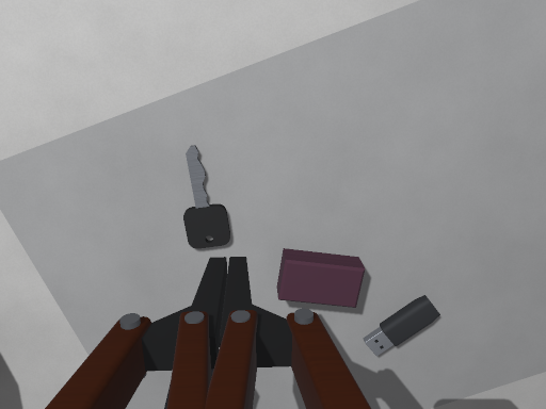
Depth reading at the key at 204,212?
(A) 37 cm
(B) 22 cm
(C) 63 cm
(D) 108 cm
(B)
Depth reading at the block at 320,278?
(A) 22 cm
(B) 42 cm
(A)
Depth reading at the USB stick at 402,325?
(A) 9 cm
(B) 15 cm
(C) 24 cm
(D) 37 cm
(C)
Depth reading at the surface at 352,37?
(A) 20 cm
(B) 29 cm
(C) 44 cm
(A)
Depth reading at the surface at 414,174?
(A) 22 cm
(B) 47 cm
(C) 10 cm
(A)
